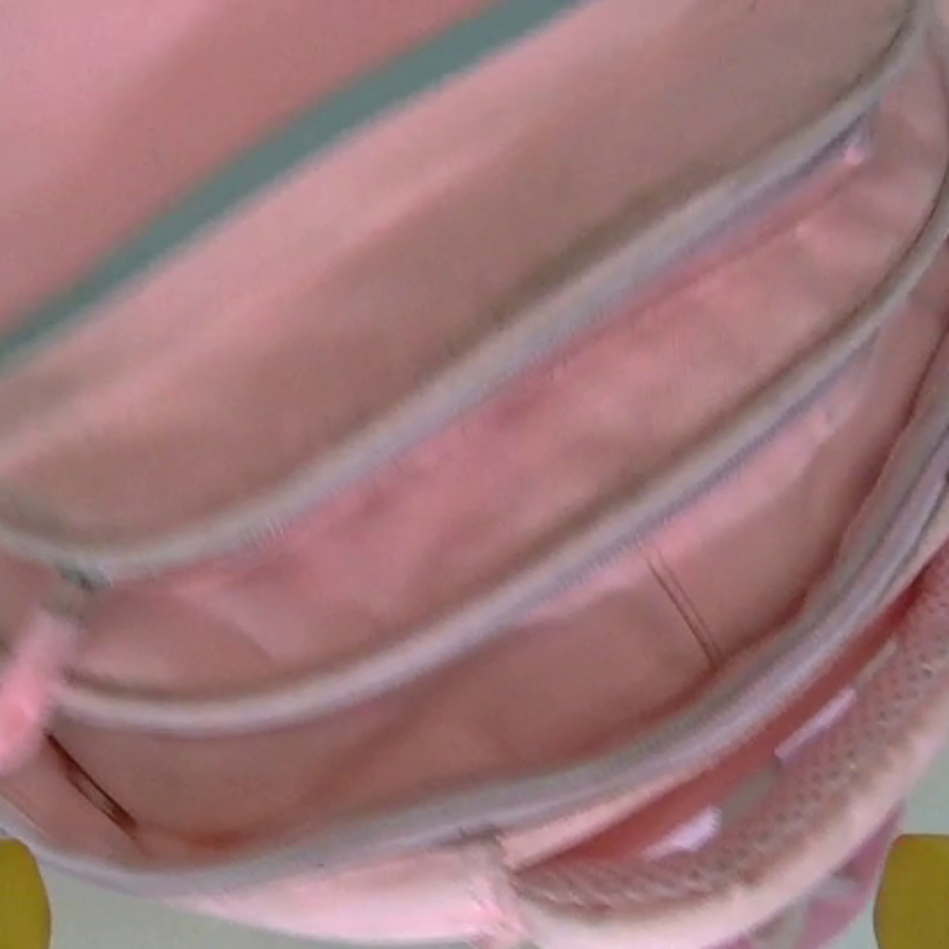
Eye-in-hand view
Input: Do you know how far the fingertips are from the bag located at <605, 288> in cm? Return JSON.
Output: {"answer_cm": 10.1}
